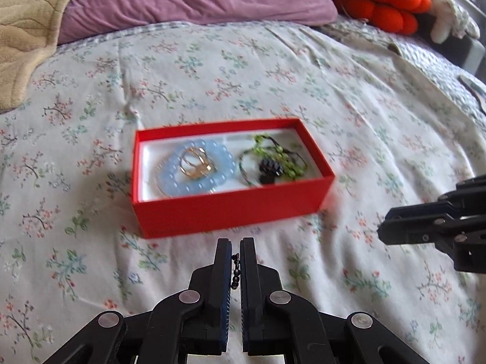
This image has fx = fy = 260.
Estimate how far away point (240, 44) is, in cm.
45.4
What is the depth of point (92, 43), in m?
0.432
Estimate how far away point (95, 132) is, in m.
0.308
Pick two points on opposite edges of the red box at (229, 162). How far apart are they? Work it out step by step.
Real span ≈ 11.0 cm
Edges: (224, 122), (238, 226)
Apparent span = √((238 - 224)² + (226 - 122)²) = 105 px
